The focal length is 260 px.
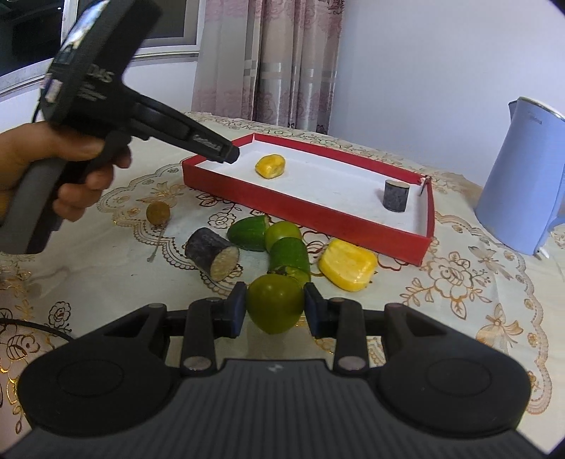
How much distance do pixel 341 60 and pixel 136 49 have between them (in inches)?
52.23

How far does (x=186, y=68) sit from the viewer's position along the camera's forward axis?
0.935 meters

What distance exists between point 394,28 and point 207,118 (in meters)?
0.945

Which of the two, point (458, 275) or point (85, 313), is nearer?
point (85, 313)

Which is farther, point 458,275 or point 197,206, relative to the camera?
point 197,206

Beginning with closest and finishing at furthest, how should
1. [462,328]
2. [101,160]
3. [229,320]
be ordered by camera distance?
[229,320] < [101,160] < [462,328]

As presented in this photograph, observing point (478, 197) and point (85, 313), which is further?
point (478, 197)

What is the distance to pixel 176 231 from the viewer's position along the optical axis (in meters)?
0.264

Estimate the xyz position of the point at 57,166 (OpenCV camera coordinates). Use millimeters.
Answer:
(-137, -36, 121)

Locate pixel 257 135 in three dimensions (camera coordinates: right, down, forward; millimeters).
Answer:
(-30, -162, 465)

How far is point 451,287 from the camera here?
21.4 cm

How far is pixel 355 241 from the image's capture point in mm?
260

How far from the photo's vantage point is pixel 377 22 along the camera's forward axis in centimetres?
89.1

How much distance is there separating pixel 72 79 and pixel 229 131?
1.697ft

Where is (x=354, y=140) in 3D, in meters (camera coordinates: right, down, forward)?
(0.407, -0.422, 1.244)

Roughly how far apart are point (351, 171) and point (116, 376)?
0.417 meters

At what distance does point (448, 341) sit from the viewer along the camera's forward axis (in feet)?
0.185

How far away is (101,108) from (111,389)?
0.440 feet

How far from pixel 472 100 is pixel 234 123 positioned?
0.915 meters

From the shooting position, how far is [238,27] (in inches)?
29.87

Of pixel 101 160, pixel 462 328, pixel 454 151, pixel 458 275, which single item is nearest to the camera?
pixel 101 160

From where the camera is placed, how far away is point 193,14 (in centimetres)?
81.2

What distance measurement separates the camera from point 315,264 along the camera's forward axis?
23.6 centimetres
